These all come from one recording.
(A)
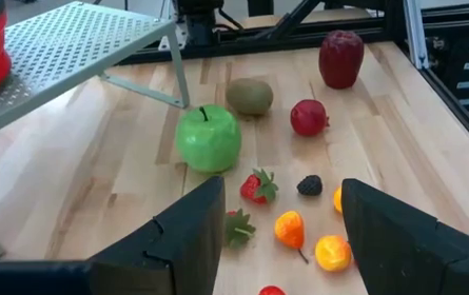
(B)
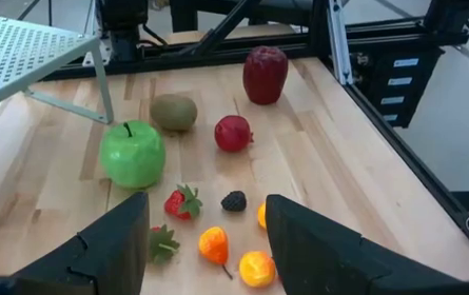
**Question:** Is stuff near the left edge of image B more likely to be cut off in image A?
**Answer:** no

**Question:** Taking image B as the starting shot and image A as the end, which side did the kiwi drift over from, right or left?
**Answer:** left

